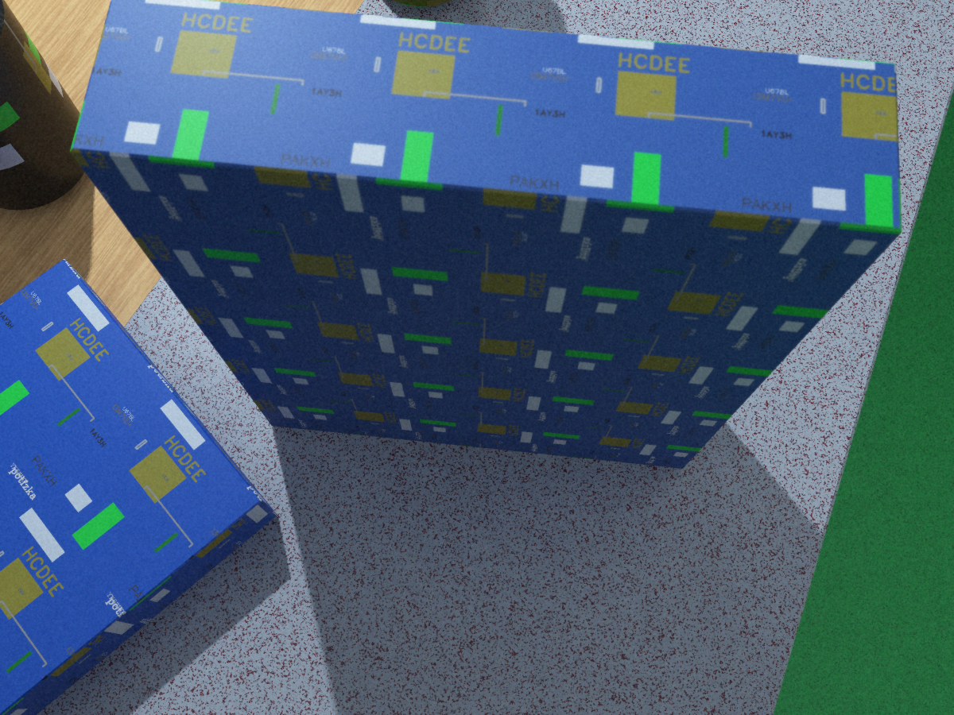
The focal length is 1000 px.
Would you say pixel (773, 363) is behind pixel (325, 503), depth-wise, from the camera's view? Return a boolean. False
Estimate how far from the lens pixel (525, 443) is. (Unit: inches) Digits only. 20.2
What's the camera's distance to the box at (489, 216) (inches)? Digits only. 10.9
